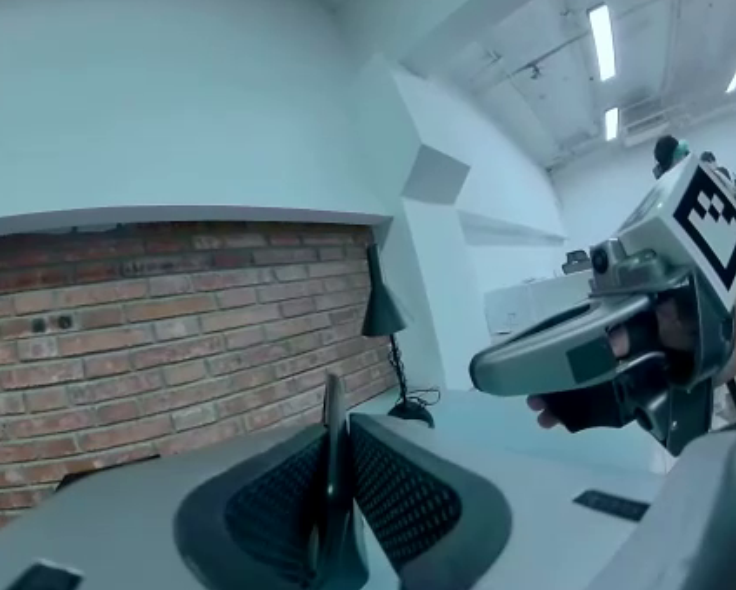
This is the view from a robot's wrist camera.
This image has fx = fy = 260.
Depth reading at the surface at [334, 167]? Use mm.
838 mm
the depth at the surface at [345, 312]? Use mm.
918 mm
Compare the depth of the surface at [347, 91] and the surface at [188, 322]. Which is farther?
The surface at [347, 91]
depth from camera for the surface at [394, 315]
Use mm.
641 mm
camera to the surface at [503, 254] distance pls
Use mm.
2195 mm
Distance of the surface at [227, 312] from the lens? Use mm.
648 mm
How far is the surface at [334, 167] to the surface at [345, 312]? Use mm.
508 mm
